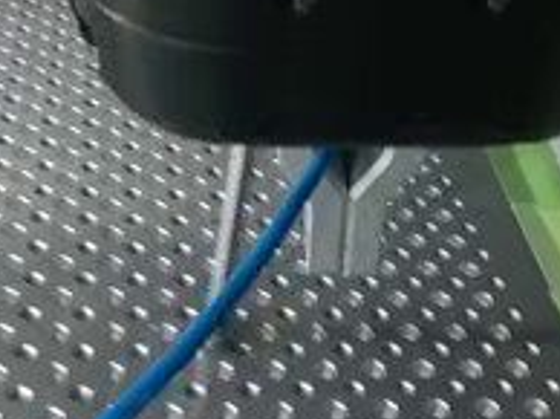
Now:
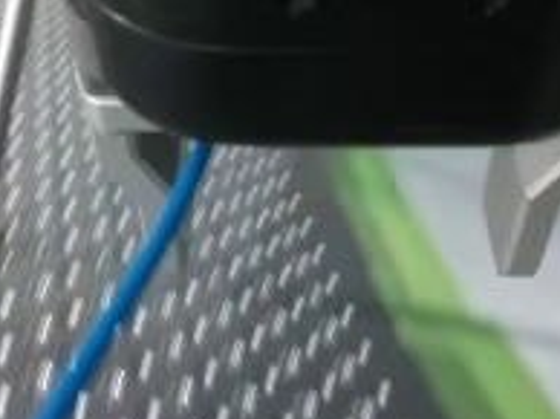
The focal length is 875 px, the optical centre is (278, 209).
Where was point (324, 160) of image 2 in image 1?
[494, 166]
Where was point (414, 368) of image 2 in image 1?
out of view
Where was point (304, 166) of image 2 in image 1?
[476, 178]
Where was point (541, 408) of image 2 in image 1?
out of view
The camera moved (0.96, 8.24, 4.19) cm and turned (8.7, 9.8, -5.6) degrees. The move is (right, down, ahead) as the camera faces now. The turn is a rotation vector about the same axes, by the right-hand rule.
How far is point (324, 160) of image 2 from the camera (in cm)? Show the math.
Match in image 1: (494, 166)
Lens distortion: small
With the camera's turn undone = (494, 166) rotated by (-8.7, -9.8, 5.6) degrees = (338, 312)
Shift in y = 312 − 160 = 152 px
Pixels from centre = 312 − 209 = 103 px
Depth = (focal length × move down − pixels from centre × move ahead) ÷ shift = (875 × 8.24 − 103 × 4.19) ÷ 152 = (7210 − 431.57) ÷ 152 = 6778.43 ÷ 152 = 44.6 cm
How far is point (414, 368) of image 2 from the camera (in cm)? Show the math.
Match in image 1: out of view, so can't triangulate
Estimated depth ≈ 30.5 cm
